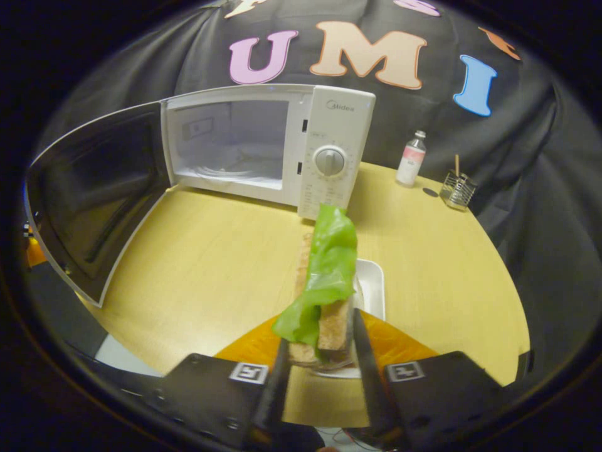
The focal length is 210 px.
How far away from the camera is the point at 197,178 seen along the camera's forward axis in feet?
1.263

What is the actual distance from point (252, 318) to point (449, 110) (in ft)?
2.674

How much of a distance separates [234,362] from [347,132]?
0.934 feet

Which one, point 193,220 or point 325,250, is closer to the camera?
point 325,250

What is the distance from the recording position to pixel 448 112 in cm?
42.6

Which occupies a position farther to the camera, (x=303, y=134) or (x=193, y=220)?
(x=193, y=220)

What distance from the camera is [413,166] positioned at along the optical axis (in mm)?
491

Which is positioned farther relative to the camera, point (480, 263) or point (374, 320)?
point (480, 263)

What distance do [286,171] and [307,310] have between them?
0.280 m

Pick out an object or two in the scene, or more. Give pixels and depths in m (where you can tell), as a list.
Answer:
- table (202,263): 0.269 m
- white tray (373,286): 0.233 m
- sandwich (325,282): 0.111 m
- small bottle (411,159): 0.480 m
- microwave (273,144): 0.435 m
- door (90,194)

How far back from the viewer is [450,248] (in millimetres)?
337

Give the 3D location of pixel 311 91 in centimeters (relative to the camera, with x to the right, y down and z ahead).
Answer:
(0.9, -21.8, 22.6)

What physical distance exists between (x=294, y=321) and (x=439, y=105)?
2.496 ft

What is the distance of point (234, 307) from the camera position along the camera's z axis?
0.724ft

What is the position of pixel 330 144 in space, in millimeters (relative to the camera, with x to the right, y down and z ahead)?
(38, -127, 253)

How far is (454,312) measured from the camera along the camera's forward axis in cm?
21.5

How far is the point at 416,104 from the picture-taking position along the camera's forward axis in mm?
458

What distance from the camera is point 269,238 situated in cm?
32.4
